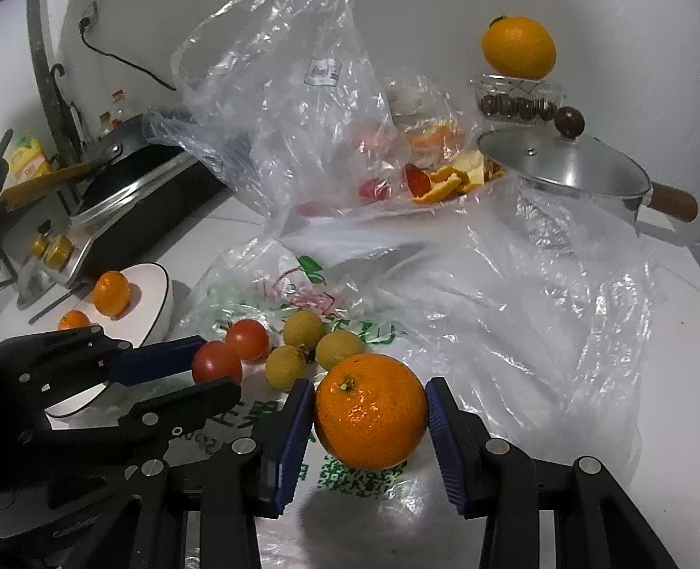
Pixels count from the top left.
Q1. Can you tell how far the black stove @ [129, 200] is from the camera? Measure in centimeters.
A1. 30.4cm.

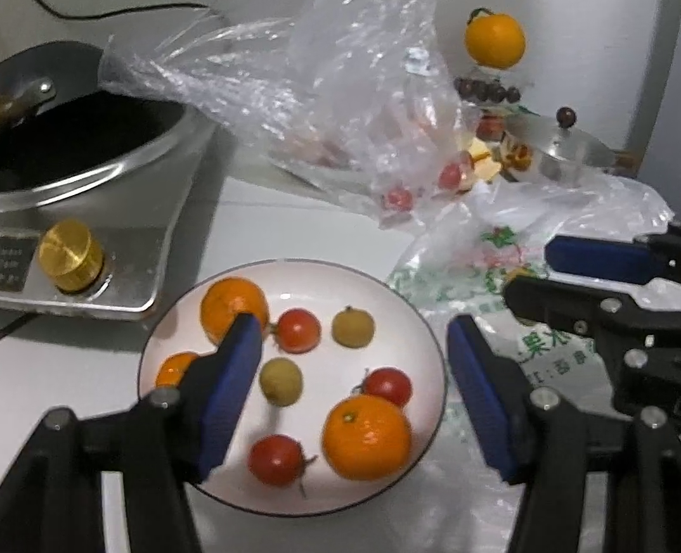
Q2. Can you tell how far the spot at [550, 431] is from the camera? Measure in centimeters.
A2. 6.8cm.

